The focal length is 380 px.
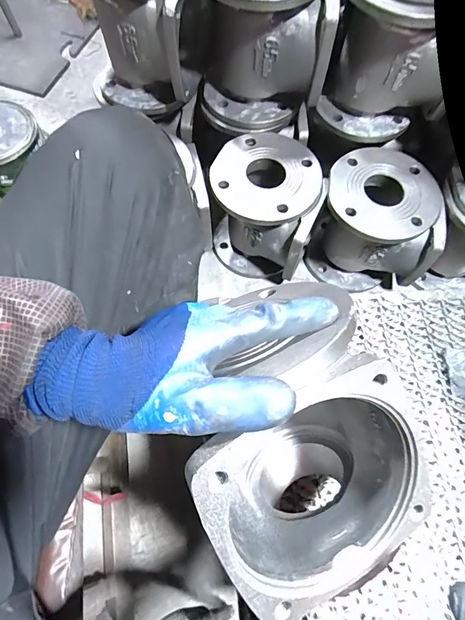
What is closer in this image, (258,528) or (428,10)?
(258,528)

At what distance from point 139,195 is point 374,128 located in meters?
0.493

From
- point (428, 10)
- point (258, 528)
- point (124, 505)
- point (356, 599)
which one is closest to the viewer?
point (258, 528)

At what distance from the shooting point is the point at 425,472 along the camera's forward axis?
44.7cm

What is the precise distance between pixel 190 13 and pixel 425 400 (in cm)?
65.8

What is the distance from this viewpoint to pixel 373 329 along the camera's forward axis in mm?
514

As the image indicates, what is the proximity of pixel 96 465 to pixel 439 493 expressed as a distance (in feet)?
1.582

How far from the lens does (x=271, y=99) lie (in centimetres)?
62.4

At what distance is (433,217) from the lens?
584 millimetres

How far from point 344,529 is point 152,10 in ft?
2.103

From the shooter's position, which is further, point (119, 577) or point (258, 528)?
point (119, 577)

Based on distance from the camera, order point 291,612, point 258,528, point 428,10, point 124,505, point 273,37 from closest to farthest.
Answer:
point 291,612 < point 258,528 < point 428,10 < point 273,37 < point 124,505

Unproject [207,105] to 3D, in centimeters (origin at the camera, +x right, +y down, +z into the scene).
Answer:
(-4.2, -34.8, 64.2)

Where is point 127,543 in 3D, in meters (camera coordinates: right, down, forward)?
(-0.159, 0.353, 0.571)

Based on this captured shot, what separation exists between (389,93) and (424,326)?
1.168 ft

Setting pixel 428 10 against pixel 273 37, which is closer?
pixel 428 10

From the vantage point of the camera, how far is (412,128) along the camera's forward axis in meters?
0.642

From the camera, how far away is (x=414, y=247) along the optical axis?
2.018 feet

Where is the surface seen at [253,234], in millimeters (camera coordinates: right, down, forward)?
(36, -131, 655)

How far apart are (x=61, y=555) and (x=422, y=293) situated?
1.758 ft

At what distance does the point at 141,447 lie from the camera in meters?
0.647

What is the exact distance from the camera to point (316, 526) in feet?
0.994

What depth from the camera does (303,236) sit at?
59.4cm
